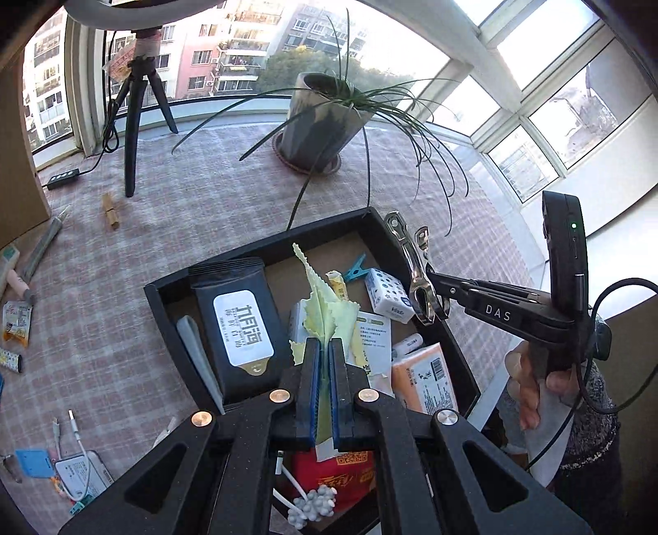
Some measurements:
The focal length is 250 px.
Is the camera closer to the surface at (403, 395) than to the surface at (164, 140)?
a) No b) Yes

b)

Checking: how far is the surface at (340, 110) from my camera right now?
a) 28.4 cm b) 17.7 cm

a)

closest to cam between the surface at (197, 427) and the surface at (412, 354)?
a) the surface at (197, 427) b) the surface at (412, 354)

a)

